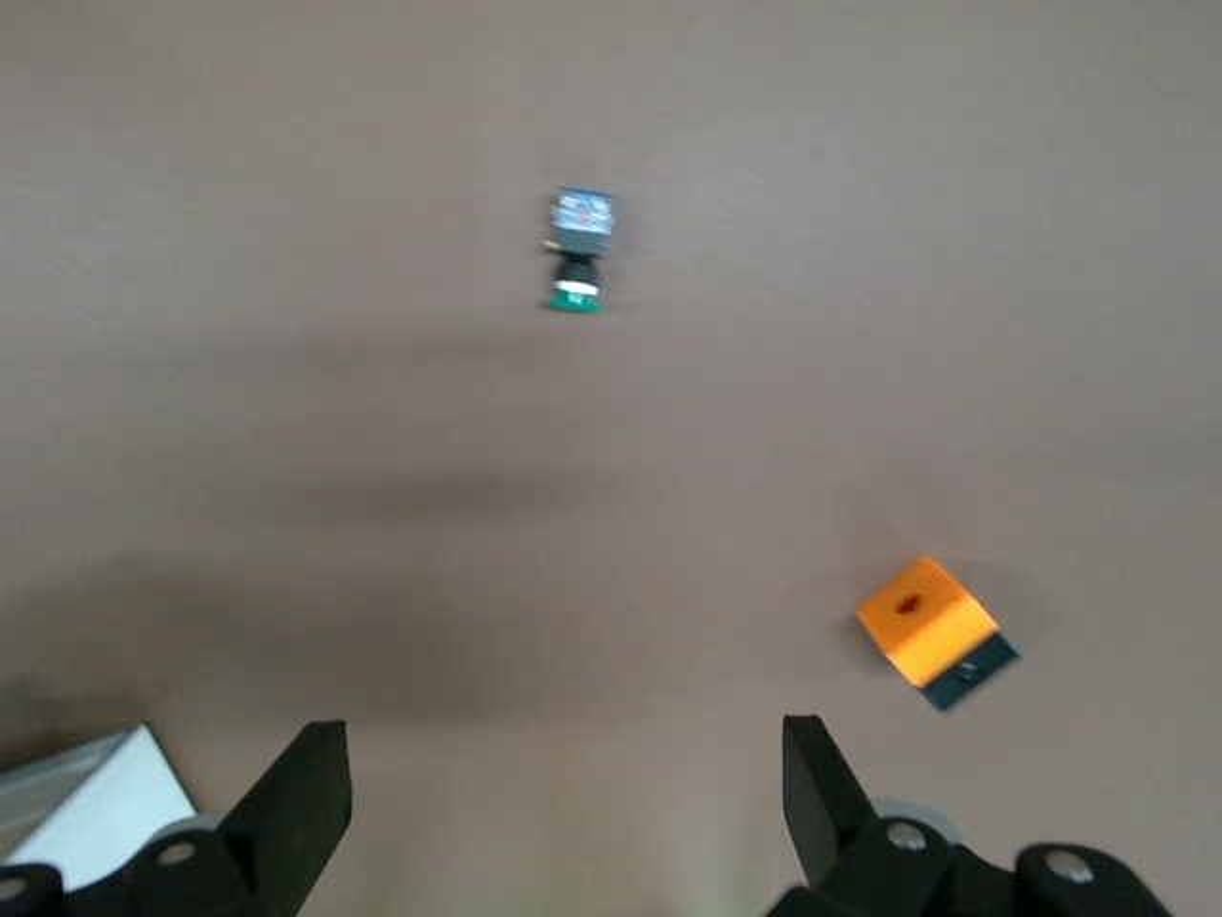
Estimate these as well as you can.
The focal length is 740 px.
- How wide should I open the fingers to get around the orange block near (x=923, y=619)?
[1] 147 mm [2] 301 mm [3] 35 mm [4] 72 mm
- 4
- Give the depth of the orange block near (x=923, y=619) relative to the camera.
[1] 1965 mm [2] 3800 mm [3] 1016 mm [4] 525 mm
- 4
